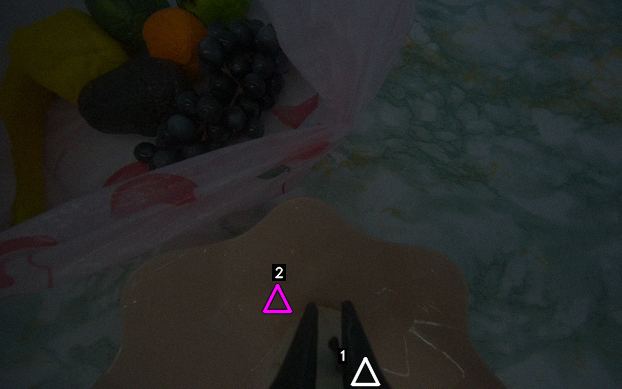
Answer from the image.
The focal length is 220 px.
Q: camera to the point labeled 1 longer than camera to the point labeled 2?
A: No.
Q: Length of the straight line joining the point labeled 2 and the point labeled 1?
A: 11.3 cm.
